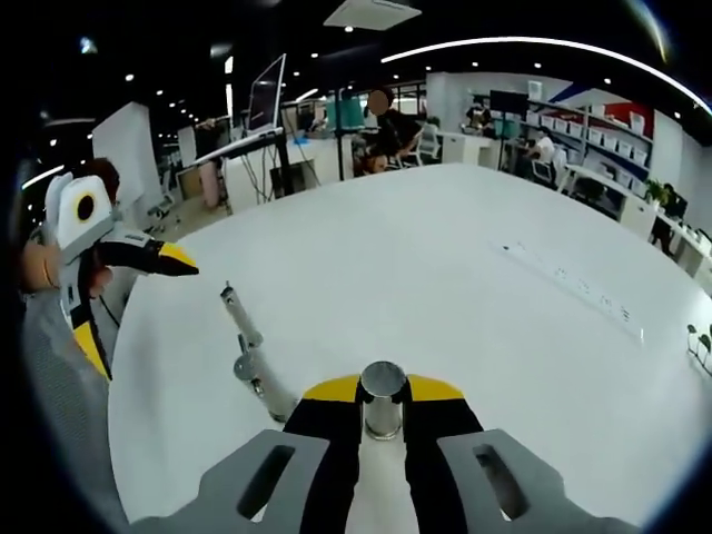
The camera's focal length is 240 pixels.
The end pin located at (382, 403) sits 9.9 centimetres from the camera.
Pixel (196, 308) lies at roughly 23.4 centimetres from the camera.
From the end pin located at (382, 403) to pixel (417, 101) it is 612.1 centimetres.
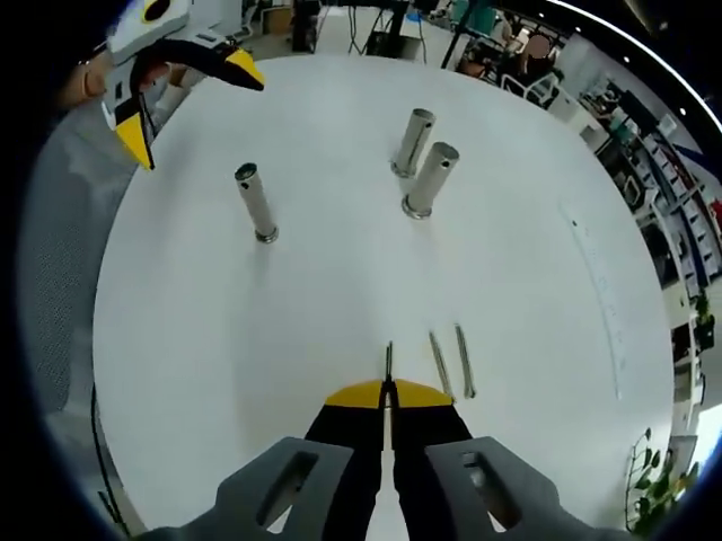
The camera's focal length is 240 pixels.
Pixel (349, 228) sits 17.6 centimetres from the camera.
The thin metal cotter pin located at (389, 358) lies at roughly 14.4 centimetres from the camera.
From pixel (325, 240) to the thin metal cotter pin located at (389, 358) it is 9.3 centimetres.
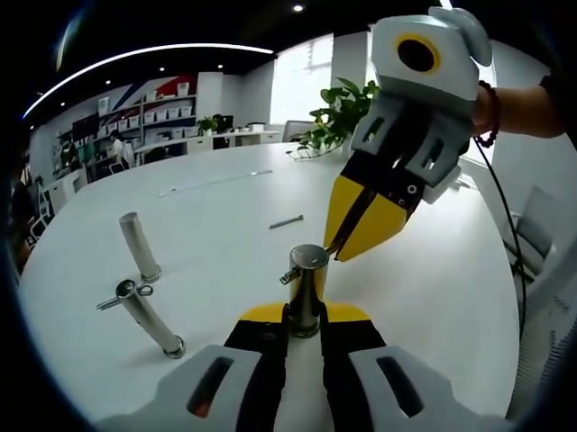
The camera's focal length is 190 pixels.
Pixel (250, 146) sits 100.3 centimetres from the camera.
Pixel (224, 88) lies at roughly 418.9 centimetres from the camera.
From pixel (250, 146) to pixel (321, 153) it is 46.7 centimetres.
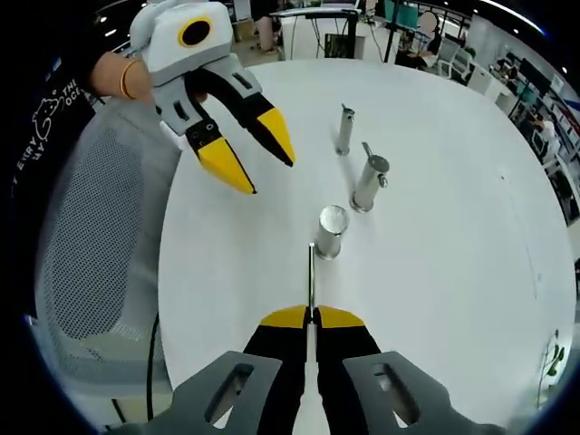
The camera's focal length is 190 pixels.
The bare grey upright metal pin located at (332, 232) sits 11.8 centimetres from the camera.
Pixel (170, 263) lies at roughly 17.6 centimetres from the camera.
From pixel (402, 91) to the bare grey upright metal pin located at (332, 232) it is 42.1 centimetres.
